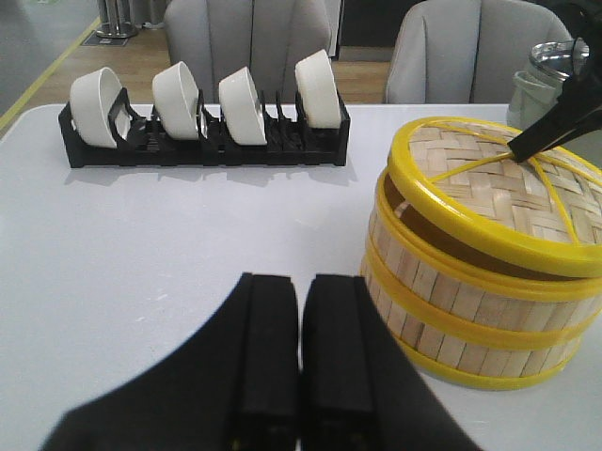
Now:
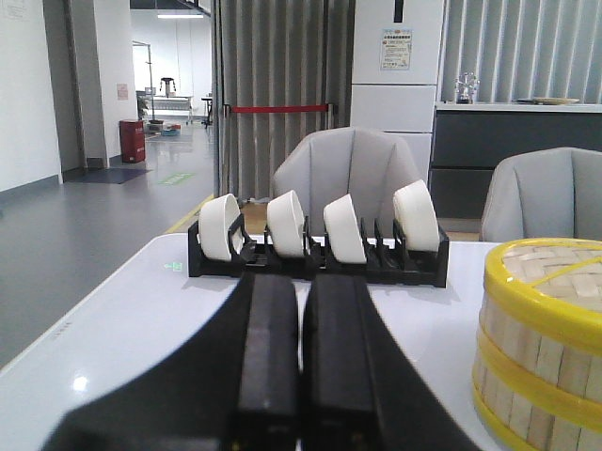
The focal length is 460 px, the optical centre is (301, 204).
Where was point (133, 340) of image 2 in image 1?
[12, 256]
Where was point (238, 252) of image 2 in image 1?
[124, 137]
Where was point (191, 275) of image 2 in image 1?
[73, 166]
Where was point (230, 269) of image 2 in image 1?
[118, 157]
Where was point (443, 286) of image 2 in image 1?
[343, 164]
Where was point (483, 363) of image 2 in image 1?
[369, 268]
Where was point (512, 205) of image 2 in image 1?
[417, 60]
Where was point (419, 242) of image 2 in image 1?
[321, 120]
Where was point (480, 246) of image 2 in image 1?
[383, 111]
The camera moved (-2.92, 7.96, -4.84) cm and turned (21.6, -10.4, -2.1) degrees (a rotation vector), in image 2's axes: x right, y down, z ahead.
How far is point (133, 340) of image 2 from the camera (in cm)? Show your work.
Same point in image 1: (12, 256)
Lens distortion: small
Without the rotation = (12, 256) rotated by (-21.6, 10.4, 2.1) degrees = (89, 424)
Parallax in y = 424 - 340 = 84 px
Pixels from centre = 424 - 204 = 220 px
Depth = (focal length * move down - pixels from centre * move ahead) / parallax = (460 * 7.96 - 220 * (-4.84)) / 84 = (3661.6 - (-1064.8)) / 84 = 4726.4 / 84 = 56.3 cm
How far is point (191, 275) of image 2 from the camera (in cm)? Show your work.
Same point in image 1: (73, 166)
Lens distortion: small
Without the rotation = (73, 166) rotated by (-21.6, 10.4, 2.1) degrees = (162, 334)
Parallax in y = 334 - 275 = 59 px
Pixels from centre = 334 - 204 = 130 px
Depth = (focal length * move down - pixels from centre * move ahead) / parallax = (460 * 7.96 - 130 * (-4.84)) / 59 = (3661.6 - (-629.2)) / 59 = 4290.8 / 59 = 72.7 cm
